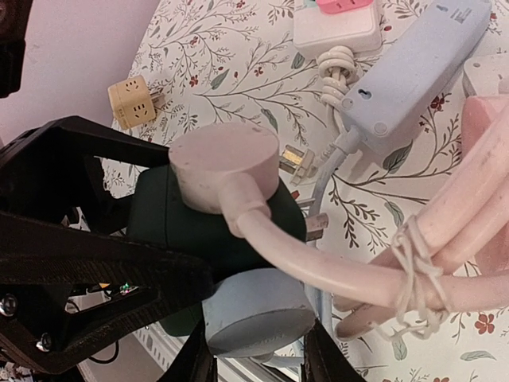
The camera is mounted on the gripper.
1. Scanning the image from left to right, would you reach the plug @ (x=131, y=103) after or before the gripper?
Before.
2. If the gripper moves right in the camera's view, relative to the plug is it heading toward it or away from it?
Away from it.
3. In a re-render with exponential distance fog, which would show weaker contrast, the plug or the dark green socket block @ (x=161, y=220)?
The plug.
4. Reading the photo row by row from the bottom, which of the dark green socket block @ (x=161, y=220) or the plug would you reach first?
The dark green socket block.
